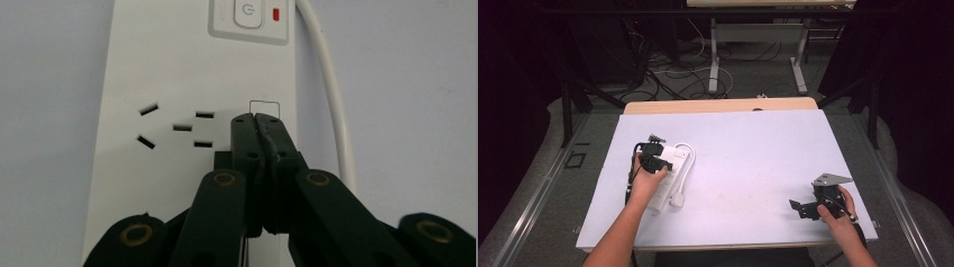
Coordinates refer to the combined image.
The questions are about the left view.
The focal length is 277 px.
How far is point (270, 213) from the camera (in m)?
0.082
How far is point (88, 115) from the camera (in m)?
0.134
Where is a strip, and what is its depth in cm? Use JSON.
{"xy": [171, 59], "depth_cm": 12.1}
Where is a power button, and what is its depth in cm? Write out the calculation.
Location: (246, 13)
Endpoints: (234, 10), (261, 10)
Apparent size = 261 - 234 = 27 px
Actual size ≈ 1.3 cm
Depth = focal length · actual size / apparent size = 277 · 1.3 / 27 = 13.3 cm
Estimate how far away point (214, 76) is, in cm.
12.3
